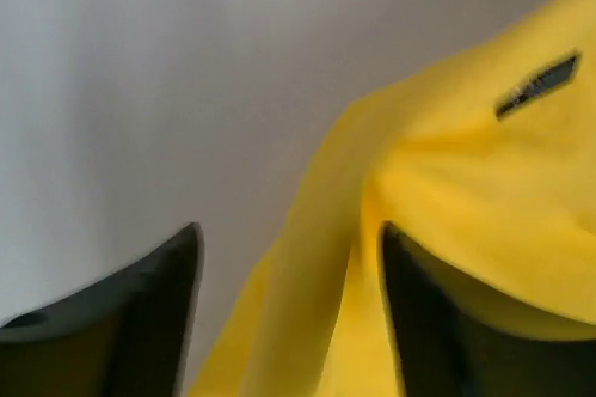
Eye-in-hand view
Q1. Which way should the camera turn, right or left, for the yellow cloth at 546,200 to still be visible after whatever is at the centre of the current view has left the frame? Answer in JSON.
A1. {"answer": "right"}

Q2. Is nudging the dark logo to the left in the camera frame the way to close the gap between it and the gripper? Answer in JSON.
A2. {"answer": "yes"}

